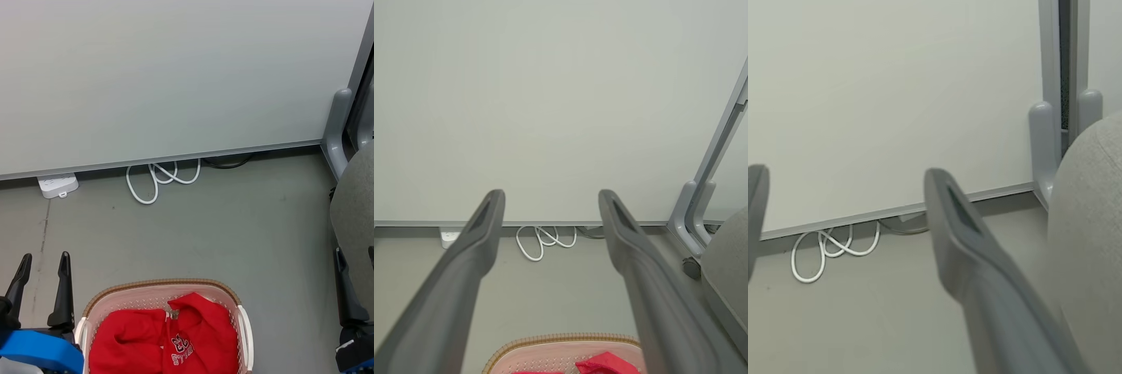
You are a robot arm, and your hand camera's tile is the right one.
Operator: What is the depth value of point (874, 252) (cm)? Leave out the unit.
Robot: 82
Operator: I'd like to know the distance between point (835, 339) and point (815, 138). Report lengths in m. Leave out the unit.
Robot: 0.35
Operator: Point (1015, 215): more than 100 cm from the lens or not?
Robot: no
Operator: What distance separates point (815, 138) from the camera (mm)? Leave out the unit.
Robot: 684
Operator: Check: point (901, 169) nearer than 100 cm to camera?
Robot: yes
